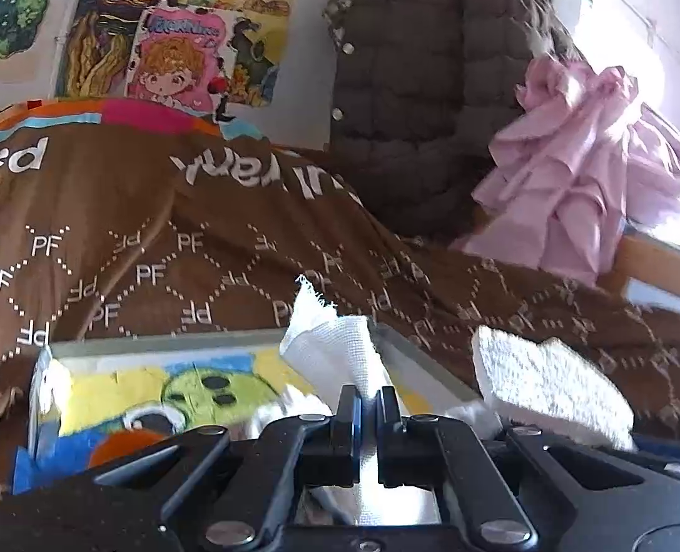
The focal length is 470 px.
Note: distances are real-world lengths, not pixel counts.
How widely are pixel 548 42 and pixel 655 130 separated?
25.7cm

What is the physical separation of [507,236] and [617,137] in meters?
0.24

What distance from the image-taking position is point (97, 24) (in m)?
0.82

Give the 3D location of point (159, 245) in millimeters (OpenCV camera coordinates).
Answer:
(-207, -36, 508)

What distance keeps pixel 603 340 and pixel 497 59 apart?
522 mm

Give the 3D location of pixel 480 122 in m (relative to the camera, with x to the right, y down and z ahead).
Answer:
(0.230, -0.256, 0.723)

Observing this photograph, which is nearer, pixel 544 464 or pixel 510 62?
pixel 544 464

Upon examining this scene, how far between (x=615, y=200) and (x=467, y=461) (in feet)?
1.97

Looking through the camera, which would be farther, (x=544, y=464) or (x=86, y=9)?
(x=86, y=9)

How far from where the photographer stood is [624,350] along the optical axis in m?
0.42

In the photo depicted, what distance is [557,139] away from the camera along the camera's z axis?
2.006ft

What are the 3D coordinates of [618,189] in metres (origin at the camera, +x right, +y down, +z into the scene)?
(0.380, -0.121, 0.554)

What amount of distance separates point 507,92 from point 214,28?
68.2 centimetres

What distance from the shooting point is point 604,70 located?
639mm

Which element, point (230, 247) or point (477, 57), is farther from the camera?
point (477, 57)

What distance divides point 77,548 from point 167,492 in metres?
0.02

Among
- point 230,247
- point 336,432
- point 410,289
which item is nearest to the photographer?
point 336,432

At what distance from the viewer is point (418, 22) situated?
78.3cm

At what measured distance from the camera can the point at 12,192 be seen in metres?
0.45

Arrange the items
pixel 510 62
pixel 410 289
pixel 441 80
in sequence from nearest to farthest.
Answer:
pixel 410 289 < pixel 510 62 < pixel 441 80

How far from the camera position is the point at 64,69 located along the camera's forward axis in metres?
0.82

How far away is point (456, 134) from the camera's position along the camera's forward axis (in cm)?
75.4

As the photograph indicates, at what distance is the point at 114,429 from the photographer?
1.044 ft
